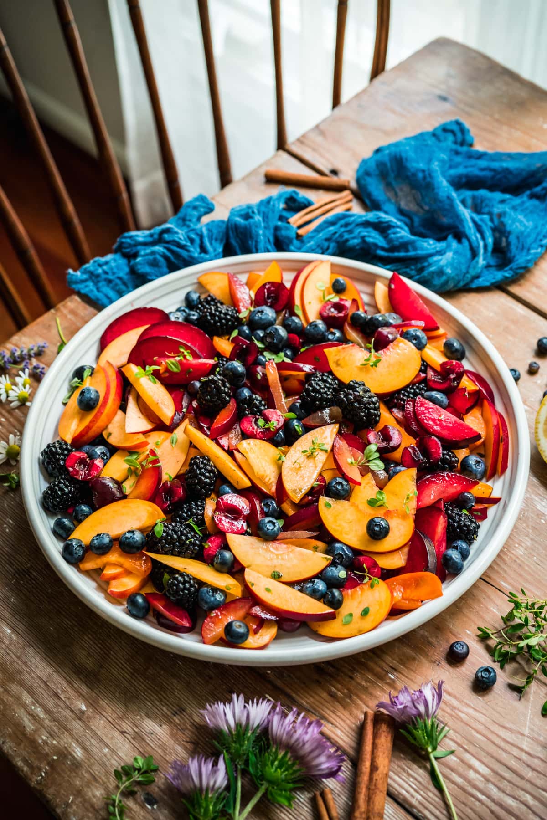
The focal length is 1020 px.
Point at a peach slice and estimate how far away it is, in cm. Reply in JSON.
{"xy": [277, 558], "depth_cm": 62.9}
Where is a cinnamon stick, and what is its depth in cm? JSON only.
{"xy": [306, 180], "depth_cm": 88.6}
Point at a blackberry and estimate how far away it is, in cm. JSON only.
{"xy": [175, 540], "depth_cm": 62.7}
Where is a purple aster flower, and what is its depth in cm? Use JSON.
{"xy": [305, 744], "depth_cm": 58.5}
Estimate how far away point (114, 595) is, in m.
0.62
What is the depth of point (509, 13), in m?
1.08
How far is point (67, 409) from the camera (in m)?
0.69
